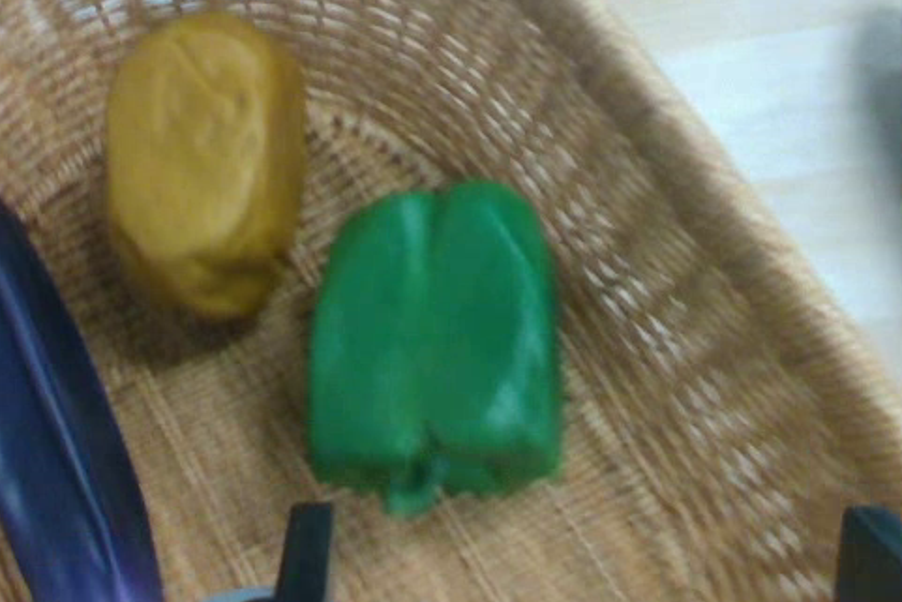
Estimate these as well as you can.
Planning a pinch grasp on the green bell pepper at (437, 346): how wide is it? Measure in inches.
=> 2.4 inches
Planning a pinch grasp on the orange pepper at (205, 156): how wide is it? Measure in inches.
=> 2.3 inches
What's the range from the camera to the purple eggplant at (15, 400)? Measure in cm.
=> 31.2 centimetres
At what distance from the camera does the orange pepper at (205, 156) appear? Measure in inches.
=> 11.8 inches
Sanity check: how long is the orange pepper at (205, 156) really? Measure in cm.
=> 8.4 centimetres
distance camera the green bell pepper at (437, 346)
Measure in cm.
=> 27.4 centimetres
